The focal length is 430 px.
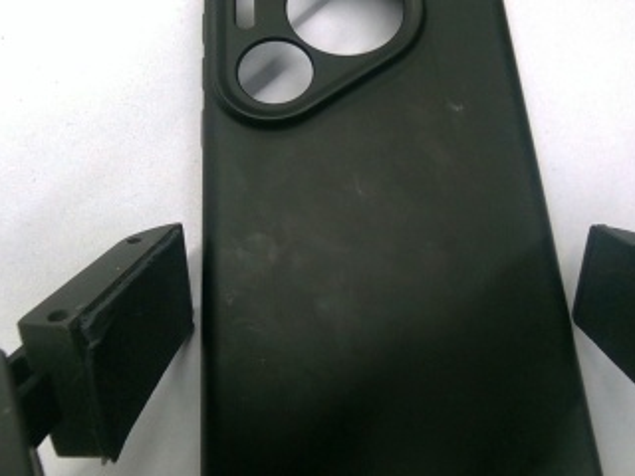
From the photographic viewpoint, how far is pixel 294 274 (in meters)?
0.09

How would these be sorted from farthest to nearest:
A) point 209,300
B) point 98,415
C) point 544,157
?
point 544,157 → point 209,300 → point 98,415

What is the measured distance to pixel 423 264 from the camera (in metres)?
0.09

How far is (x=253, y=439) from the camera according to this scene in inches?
3.36

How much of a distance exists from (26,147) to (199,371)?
75 mm

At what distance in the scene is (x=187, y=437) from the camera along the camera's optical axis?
9.4cm

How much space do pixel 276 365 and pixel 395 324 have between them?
0.084ft

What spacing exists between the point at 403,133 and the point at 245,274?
4.8 centimetres

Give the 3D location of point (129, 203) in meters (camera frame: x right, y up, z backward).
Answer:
(-0.046, 0.009, -0.109)

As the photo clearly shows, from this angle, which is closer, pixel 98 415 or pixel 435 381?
pixel 98 415

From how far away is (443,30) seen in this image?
4.17 inches

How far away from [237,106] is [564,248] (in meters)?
0.09

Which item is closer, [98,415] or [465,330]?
[98,415]

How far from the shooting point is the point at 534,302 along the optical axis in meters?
0.09

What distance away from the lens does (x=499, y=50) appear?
4.12 inches

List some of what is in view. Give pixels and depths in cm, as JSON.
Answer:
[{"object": "black phone case", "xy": [374, 246], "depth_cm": 9.2}]

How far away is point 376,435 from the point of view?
84mm

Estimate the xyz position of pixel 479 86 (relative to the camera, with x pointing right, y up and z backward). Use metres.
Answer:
(0.039, 0.037, -0.102)
